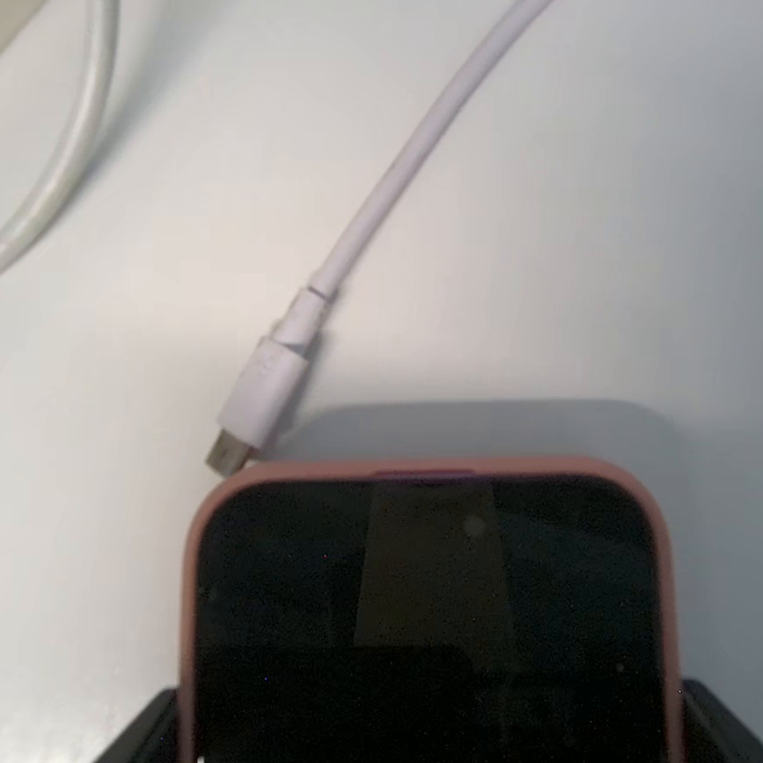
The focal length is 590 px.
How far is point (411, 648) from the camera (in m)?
0.083
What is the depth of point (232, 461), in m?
0.104
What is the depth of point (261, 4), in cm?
11.9
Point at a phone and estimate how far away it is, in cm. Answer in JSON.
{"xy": [433, 685], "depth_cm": 8.2}
